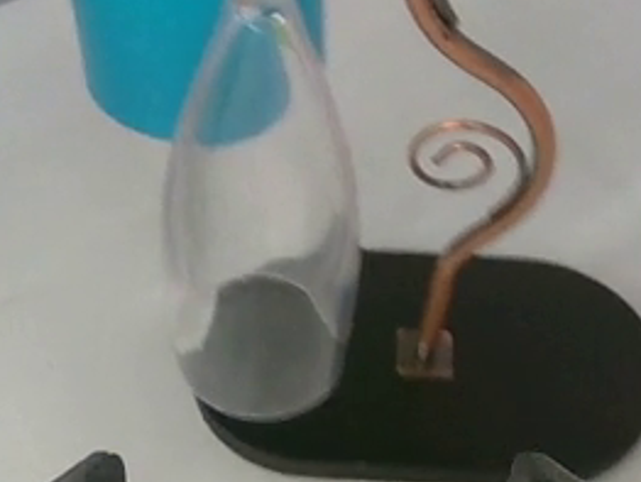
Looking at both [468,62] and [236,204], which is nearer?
[236,204]

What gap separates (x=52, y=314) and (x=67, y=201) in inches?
2.99

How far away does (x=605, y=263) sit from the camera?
1.652 feet

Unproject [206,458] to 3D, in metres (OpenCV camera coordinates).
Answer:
(-0.051, 0.099, 0.425)

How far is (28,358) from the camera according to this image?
0.459m

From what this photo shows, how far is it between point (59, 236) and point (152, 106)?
231 mm

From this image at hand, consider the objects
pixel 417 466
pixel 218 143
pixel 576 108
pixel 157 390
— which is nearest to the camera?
pixel 218 143

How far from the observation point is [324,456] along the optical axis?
40.9cm

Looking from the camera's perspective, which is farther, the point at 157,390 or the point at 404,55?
the point at 404,55

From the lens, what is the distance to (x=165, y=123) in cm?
30.3

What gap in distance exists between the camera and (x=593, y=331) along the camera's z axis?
0.455 m

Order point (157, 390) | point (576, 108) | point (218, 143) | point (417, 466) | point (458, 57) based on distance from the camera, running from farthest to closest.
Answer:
point (576, 108) > point (157, 390) > point (417, 466) > point (458, 57) > point (218, 143)

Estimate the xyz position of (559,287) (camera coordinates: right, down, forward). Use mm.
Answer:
(118, 24, 474)

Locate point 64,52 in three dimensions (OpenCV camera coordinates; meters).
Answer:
(-0.156, -0.114, 0.605)

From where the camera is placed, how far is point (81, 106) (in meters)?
0.574

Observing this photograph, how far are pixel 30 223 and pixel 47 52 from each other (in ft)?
0.456

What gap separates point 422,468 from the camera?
1.340 ft

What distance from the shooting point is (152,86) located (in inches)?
11.56

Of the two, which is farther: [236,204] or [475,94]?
[475,94]

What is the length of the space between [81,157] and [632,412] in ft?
1.066

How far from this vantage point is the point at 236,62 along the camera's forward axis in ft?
0.776

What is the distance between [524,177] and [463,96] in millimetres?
236
